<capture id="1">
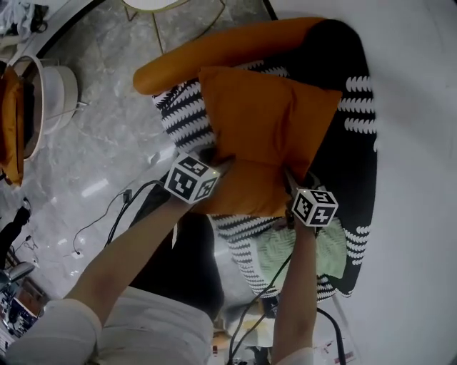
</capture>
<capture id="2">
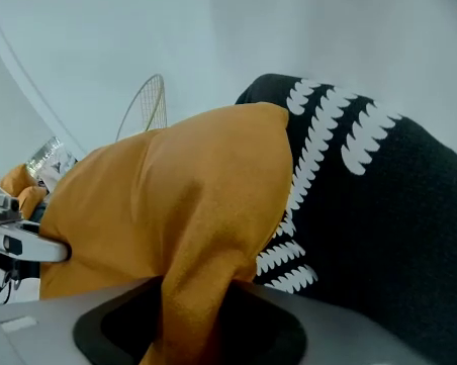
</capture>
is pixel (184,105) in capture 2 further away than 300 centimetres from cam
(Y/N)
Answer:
N
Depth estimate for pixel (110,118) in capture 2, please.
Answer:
97.1 centimetres
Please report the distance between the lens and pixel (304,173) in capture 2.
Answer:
31.8 centimetres
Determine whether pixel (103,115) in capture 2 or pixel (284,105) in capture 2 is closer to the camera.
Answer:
Pixel (284,105) in capture 2
